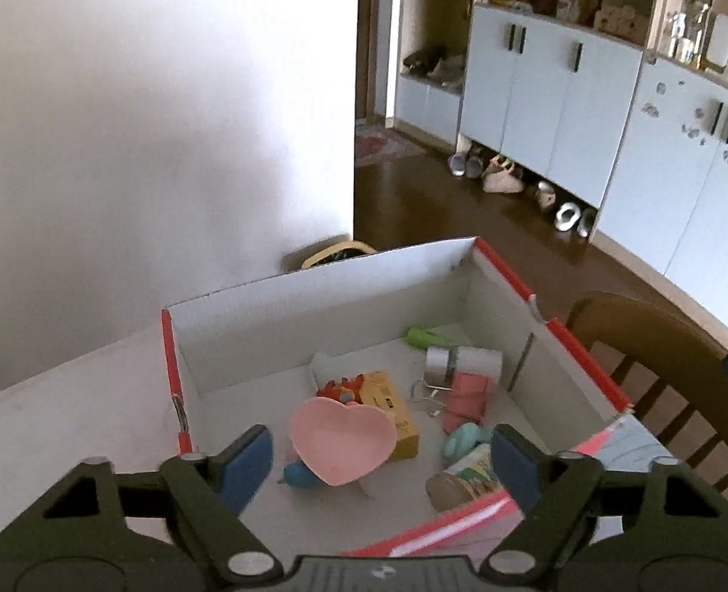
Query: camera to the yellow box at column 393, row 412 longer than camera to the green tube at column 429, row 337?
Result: nope
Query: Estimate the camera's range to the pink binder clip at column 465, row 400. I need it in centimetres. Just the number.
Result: 35.0
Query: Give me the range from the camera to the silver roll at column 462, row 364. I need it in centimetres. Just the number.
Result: 37.0
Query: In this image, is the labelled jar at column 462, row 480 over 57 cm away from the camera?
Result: nope
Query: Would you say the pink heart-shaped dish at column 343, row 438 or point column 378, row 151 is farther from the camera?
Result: point column 378, row 151
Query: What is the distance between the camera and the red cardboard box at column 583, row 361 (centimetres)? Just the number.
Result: 29.2
